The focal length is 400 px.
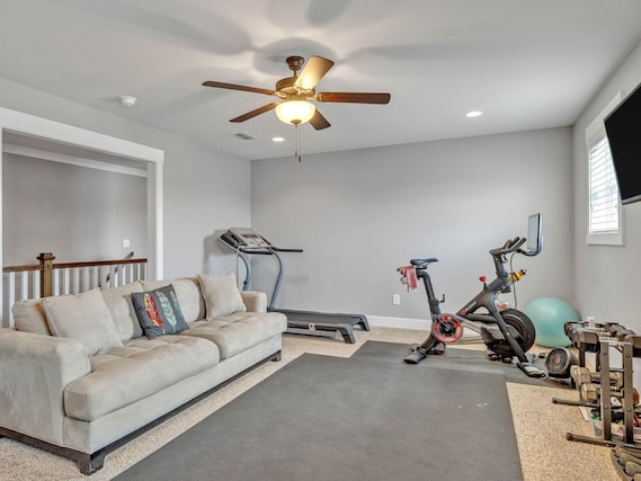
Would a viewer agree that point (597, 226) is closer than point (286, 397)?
No

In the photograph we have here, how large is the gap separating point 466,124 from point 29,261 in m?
6.07

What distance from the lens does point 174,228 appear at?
189 inches

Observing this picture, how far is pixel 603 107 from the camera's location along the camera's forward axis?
11.4 ft

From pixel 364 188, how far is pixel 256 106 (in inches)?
92.1

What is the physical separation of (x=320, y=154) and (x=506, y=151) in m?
2.47

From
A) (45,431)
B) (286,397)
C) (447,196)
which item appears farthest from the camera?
(447,196)

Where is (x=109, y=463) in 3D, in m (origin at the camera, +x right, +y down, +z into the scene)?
(-1.14, 1.20, 2.12)

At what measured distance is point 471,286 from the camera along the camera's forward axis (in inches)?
202

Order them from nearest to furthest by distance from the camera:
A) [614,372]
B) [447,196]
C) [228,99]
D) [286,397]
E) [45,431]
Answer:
1. [45,431]
2. [614,372]
3. [286,397]
4. [228,99]
5. [447,196]

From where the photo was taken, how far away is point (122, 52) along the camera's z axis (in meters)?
2.64

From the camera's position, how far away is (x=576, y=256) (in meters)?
4.59

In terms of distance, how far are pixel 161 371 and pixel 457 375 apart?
246 cm

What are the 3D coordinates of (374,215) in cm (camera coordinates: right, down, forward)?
(75, -35, 562)

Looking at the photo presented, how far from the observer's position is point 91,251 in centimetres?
631

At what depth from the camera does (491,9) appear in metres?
2.24

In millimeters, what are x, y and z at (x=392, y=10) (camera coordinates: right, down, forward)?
(395, -1268, 2225)

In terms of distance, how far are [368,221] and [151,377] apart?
152 inches

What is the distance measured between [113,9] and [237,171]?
3.95 m

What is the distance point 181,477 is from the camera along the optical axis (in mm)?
2007

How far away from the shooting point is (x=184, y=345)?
275 centimetres

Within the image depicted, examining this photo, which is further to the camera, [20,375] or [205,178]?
[205,178]

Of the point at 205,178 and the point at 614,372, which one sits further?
the point at 205,178
